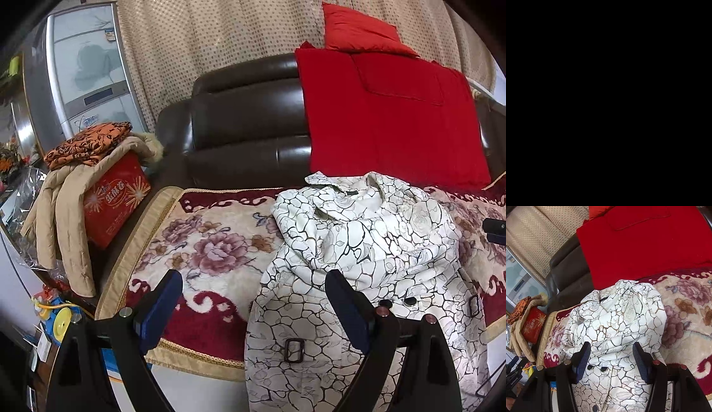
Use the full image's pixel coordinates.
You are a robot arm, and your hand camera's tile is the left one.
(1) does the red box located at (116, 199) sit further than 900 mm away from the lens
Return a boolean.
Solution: false
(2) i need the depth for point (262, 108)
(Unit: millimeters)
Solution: about 611 mm
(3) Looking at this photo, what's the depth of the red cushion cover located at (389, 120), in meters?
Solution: about 0.474 m
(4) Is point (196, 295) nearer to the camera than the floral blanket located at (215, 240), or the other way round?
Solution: point (196, 295)
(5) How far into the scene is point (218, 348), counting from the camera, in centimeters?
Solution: about 27.0 cm
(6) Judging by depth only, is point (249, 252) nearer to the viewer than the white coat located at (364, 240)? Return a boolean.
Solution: false
